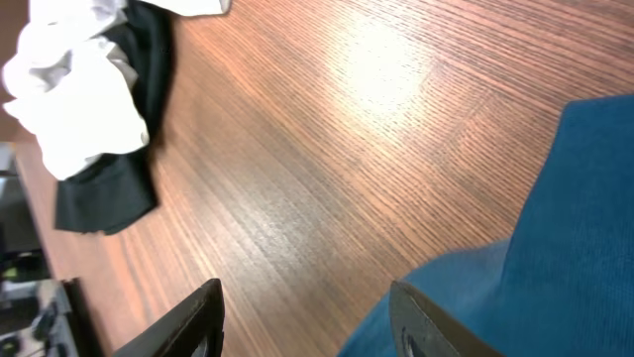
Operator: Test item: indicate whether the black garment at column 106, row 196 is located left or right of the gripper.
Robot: Left.
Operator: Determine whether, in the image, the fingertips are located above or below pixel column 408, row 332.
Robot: Above.
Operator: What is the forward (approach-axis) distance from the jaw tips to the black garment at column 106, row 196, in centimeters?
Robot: 25.2 centimeters.
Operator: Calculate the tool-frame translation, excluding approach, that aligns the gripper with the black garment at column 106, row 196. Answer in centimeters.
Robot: 24.1 centimeters to the left, 10.2 centimeters down.
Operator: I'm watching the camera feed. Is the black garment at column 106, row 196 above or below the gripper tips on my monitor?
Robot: Above.
